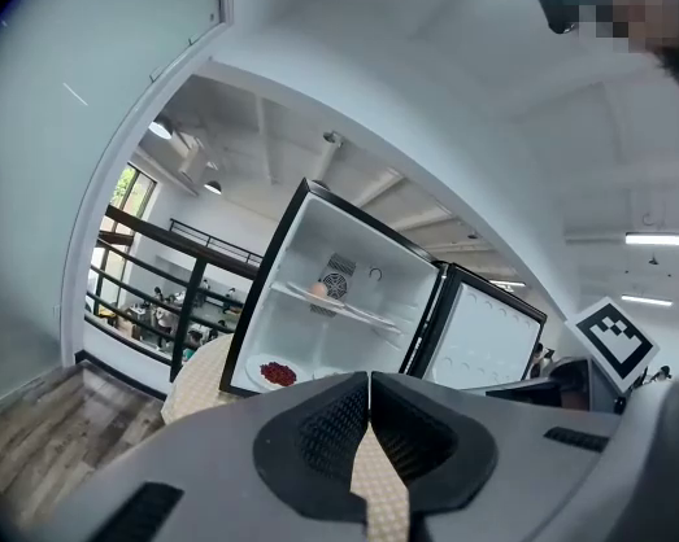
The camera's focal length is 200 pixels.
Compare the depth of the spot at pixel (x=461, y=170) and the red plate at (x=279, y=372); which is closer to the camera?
The red plate at (x=279, y=372), I think.
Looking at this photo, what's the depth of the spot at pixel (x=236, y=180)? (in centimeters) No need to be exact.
About 509cm from the camera.
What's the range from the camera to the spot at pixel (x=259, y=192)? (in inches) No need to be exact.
207in from the camera.
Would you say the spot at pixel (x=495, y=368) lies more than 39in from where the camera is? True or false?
False
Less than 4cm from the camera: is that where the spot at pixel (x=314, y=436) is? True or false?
False
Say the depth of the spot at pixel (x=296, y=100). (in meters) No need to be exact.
Estimated at 1.16m.
